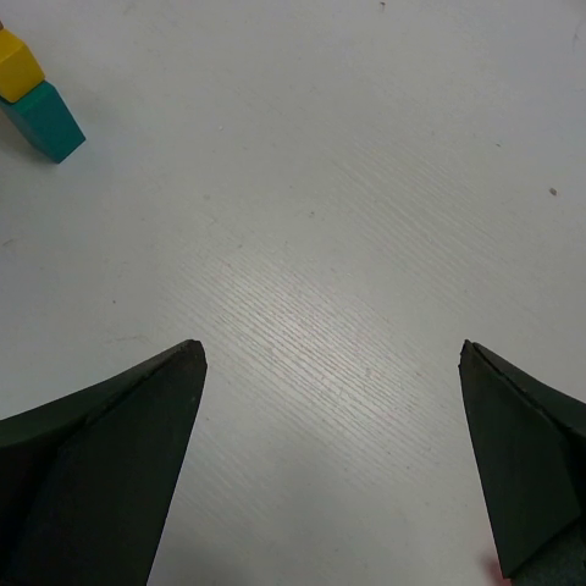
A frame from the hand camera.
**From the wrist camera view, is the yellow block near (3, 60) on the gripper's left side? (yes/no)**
yes

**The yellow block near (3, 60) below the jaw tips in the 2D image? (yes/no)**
No.

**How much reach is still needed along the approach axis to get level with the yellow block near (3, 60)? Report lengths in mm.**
Roughly 166mm ahead of the tips.

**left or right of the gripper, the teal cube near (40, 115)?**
That's left.

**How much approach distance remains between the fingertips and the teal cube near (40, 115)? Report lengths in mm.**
I'd say 173mm.

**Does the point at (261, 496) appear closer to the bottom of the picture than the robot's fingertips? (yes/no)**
Yes.

